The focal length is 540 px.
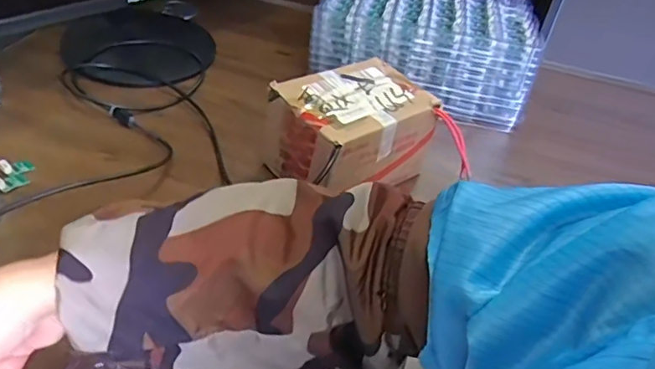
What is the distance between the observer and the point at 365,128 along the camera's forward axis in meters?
0.481

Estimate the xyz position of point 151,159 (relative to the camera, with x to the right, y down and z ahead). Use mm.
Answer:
(-180, -26, 547)

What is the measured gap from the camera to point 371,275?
1.052 feet

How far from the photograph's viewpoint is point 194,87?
666 mm

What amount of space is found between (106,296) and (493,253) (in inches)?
8.13

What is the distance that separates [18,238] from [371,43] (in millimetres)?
431

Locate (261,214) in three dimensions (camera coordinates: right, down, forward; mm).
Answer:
(-40, 18, 323)

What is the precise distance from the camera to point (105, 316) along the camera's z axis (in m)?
0.293

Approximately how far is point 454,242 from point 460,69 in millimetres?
420

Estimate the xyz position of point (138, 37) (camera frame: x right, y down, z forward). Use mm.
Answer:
(-246, -192, 699)

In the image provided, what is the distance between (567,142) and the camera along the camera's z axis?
2.182ft

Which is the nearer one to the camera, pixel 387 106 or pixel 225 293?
pixel 225 293

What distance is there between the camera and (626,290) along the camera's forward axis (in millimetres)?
217

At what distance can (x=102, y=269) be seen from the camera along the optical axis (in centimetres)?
29.6

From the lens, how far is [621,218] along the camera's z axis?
231 mm

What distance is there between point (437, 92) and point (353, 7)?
0.501 feet

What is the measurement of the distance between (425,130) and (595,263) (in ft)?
1.077

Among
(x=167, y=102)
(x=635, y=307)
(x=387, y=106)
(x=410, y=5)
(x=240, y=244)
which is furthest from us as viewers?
(x=410, y=5)

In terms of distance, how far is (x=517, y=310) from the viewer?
0.249 metres

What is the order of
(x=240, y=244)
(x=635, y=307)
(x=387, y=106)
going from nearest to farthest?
(x=635, y=307), (x=240, y=244), (x=387, y=106)

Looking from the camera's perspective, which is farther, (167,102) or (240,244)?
(167,102)

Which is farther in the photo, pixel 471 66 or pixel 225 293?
pixel 471 66

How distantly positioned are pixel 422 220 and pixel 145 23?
1.819 ft
